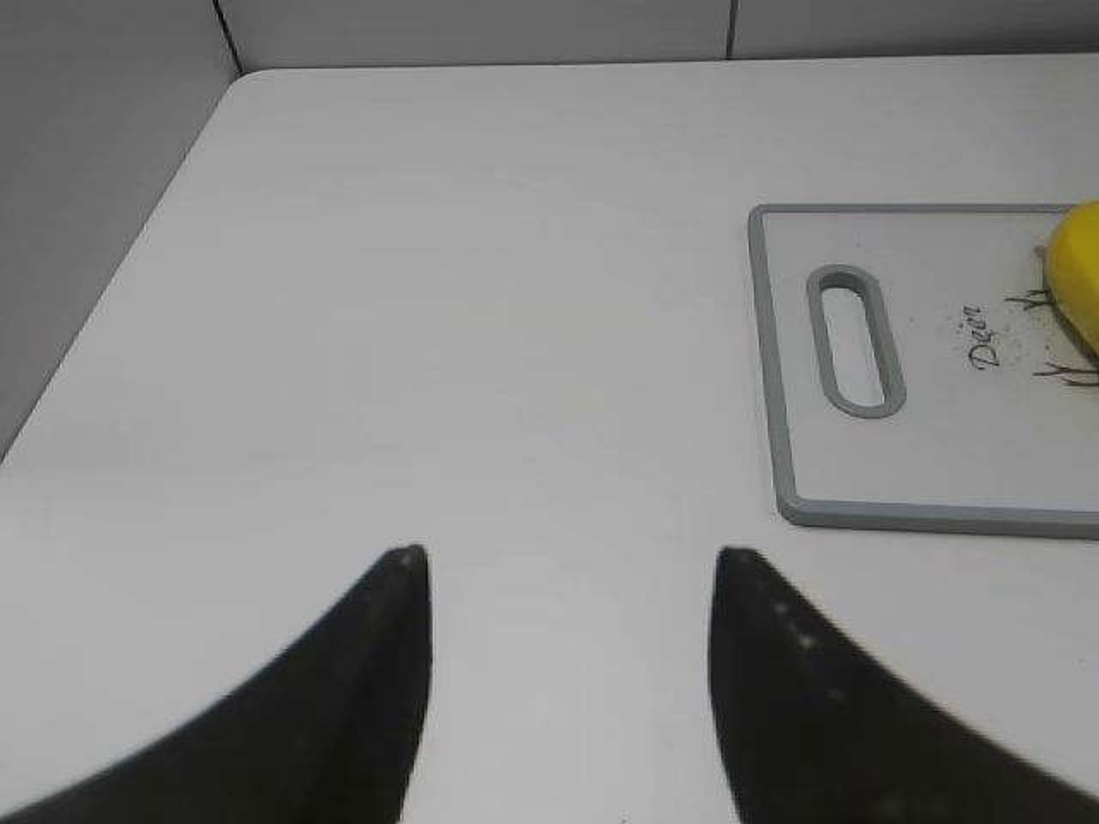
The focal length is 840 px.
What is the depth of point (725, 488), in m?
0.401
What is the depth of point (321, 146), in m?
0.613
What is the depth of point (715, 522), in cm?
39.0
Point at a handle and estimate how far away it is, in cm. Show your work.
Pixel: (852, 278)
Edges: (817, 351), (890, 333)
Apparent span = √((890 − 817)² + (351 − 333)²) = 75 px
True span ≈ 4.0 cm
Distance = focal length × true span / apparent span = 840 × 4.0 / 75 = 44.8 cm
